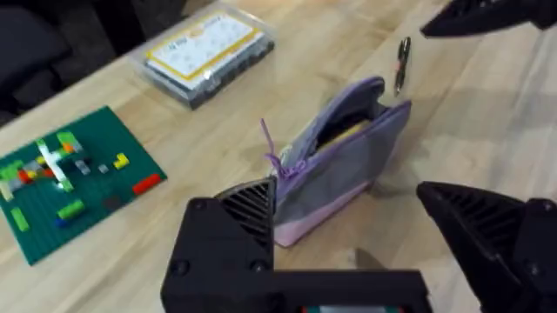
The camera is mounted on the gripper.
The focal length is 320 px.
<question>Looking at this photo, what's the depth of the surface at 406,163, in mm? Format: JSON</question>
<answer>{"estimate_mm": 414}</answer>
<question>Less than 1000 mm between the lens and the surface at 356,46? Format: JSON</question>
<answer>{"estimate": true}</answer>
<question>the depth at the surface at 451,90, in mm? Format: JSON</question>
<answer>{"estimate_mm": 493}</answer>
